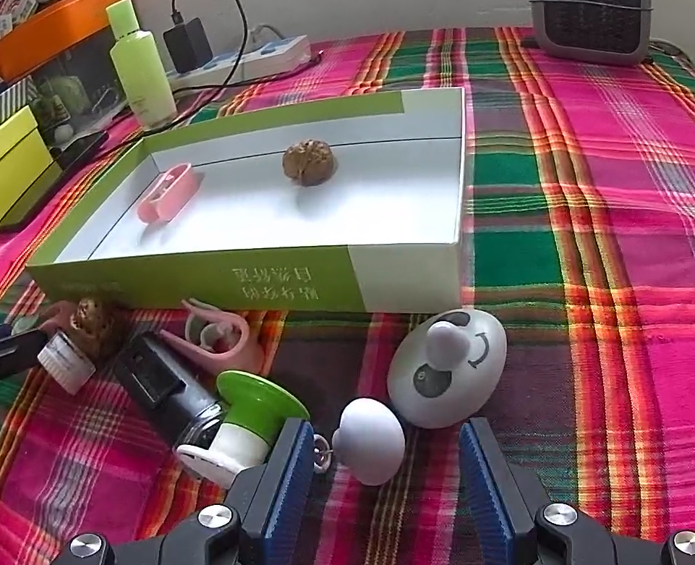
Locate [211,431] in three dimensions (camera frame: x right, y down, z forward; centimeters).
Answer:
(-4.4, 4.6, 13.1)

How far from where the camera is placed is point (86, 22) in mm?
500

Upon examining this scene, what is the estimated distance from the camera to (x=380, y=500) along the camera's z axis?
0.12 metres

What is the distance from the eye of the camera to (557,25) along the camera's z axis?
1.103 feet

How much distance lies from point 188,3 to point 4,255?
0.51m

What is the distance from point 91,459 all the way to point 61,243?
15.0cm

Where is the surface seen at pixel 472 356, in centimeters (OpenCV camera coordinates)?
(3.7, 2.2, 12.8)

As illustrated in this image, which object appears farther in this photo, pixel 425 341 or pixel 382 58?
pixel 382 58

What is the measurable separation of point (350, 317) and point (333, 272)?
0.92 inches

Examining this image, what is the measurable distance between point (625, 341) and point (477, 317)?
0.06 meters

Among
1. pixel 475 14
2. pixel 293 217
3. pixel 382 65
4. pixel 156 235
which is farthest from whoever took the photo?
pixel 475 14

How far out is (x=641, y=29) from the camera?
29.8 centimetres

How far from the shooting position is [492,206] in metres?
0.21

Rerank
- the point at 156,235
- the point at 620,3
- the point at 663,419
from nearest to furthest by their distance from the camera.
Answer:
the point at 663,419 < the point at 156,235 < the point at 620,3

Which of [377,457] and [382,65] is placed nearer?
[377,457]

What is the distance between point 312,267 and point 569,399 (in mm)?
103

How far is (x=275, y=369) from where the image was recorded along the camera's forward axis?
6.68 inches

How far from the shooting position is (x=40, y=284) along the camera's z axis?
22.0 cm

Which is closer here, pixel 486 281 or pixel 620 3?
pixel 486 281

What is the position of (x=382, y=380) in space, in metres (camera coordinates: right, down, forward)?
(0.012, 0.035, 0.155)

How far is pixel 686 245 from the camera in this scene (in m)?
0.16

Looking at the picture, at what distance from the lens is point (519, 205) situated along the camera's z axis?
0.21 m

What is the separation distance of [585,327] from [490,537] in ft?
0.33
